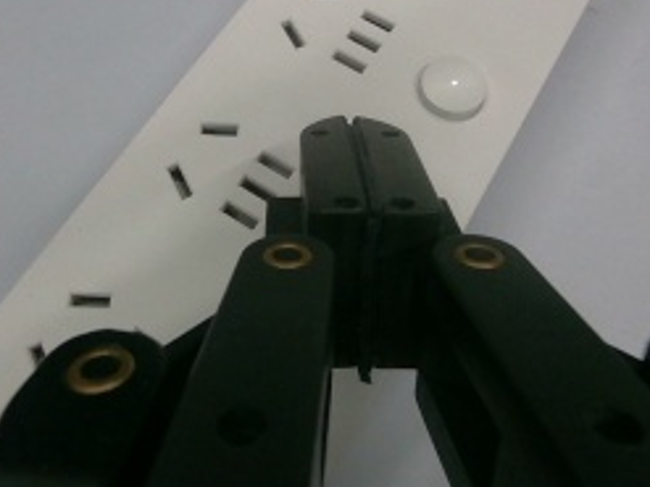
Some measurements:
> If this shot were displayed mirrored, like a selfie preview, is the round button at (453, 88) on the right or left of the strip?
Left.
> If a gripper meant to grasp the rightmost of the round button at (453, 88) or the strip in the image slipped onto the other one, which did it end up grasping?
The strip.
